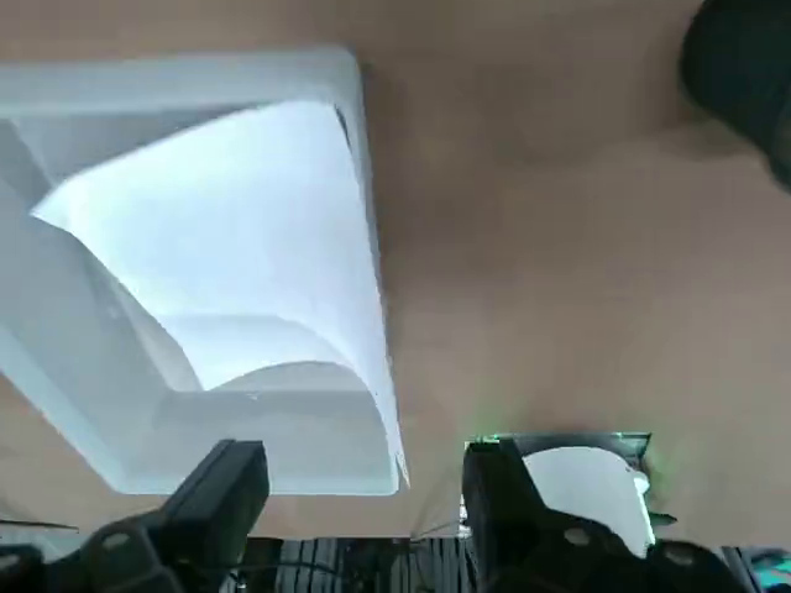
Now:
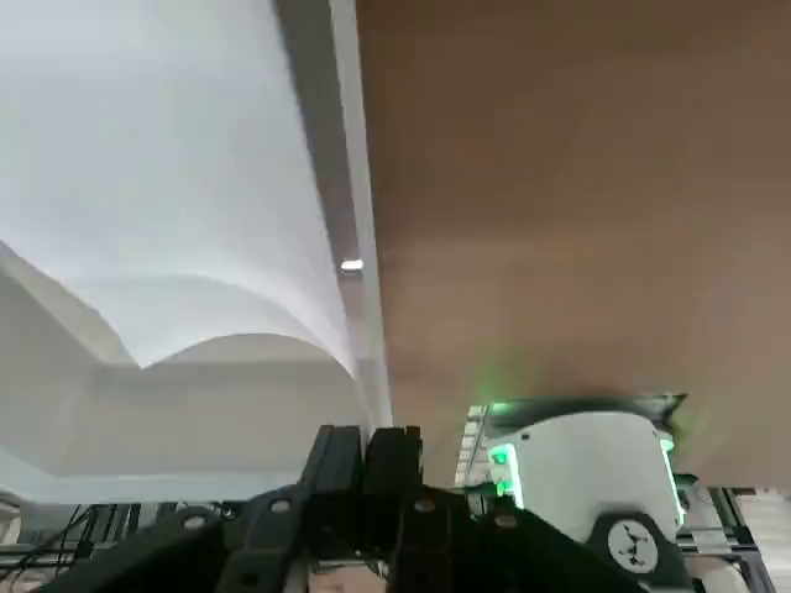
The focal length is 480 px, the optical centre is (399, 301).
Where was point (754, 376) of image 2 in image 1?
[708, 416]
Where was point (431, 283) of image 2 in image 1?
[427, 324]
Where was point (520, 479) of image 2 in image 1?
hidden
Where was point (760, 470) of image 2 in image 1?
[752, 526]
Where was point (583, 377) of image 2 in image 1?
[559, 413]
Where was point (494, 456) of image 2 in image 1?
hidden
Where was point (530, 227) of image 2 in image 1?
[496, 280]
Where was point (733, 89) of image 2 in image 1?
[615, 186]
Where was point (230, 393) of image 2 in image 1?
[269, 415]
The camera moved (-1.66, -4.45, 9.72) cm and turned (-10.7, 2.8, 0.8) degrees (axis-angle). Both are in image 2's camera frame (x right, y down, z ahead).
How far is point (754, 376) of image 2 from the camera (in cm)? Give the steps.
Match in image 1: (708, 416)
Lens distortion: small
With the camera's turn undone = (708, 416) rotated by (10.7, -2.8, -0.8) degrees = (669, 318)
Parallax in x = 669 - 754 = -85 px
Pixels from centre = 669 - 399 = 270 px
Depth = (focal length * move right - pixels from centre * move ahead) / parallax = (480 * (-1.66) - 270 * 9.72) / (-85) = (-796.8 - 2624.4) / (-85) = -3421.2 / (-85) = 40.2 cm
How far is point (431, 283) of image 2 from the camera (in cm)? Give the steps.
Match in image 1: (427, 324)
Lens distortion: small
With the camera's turn undone = (427, 324) rotated by (10.7, -2.8, -0.8) degrees = (403, 234)
Parallax in y = 234 - 283 = -49 px
Pixels from centre = 234 - 301 = -67 px
Depth = (focal length * move down - pixels from centre * move ahead) / parallax = (480 * (-4.45) - (-67) * 9.72) / (-49) = (-2136 - (-651.24)) / (-49) = -1484.76 / (-49) = 30.3 cm
